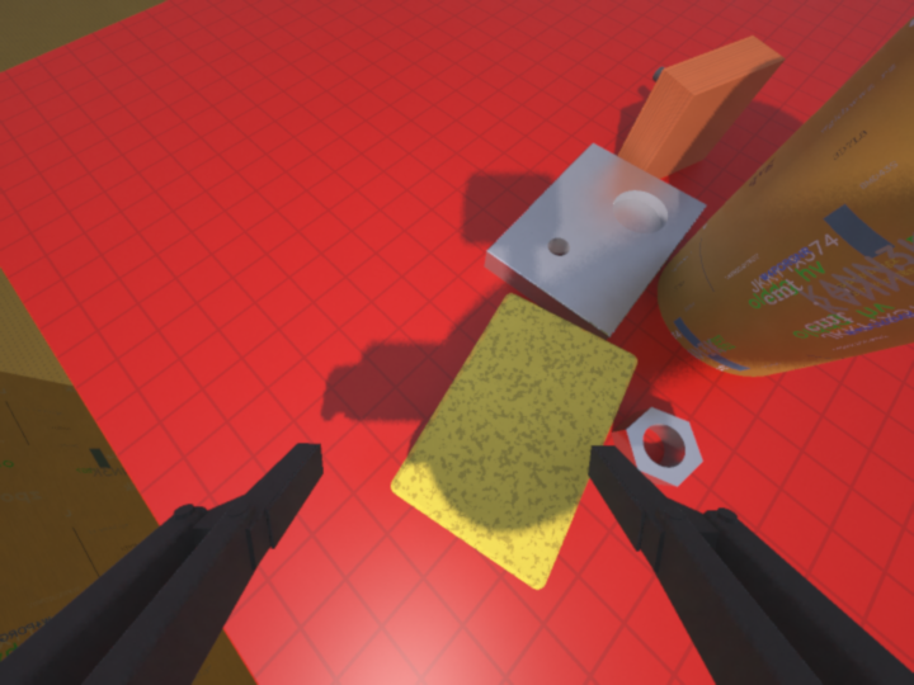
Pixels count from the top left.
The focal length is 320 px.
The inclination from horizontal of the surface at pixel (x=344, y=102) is 0 deg.
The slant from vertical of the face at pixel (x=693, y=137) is 0 deg.
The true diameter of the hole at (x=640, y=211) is 3.5 cm.
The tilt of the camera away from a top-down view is 20 deg.
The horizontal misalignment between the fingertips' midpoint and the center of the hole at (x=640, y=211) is 19.1 cm.
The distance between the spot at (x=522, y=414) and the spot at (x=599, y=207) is 14.8 cm.
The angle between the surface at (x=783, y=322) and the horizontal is 88 deg.
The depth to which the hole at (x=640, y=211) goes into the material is 0.8 cm.
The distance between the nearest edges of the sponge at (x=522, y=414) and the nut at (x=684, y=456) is 1.1 cm.
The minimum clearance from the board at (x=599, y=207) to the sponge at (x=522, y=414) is 1.0 cm.
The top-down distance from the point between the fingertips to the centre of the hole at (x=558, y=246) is 13.8 cm.
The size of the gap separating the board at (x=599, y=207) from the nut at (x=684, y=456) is 4.1 cm.
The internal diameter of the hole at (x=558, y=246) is 1.4 cm.
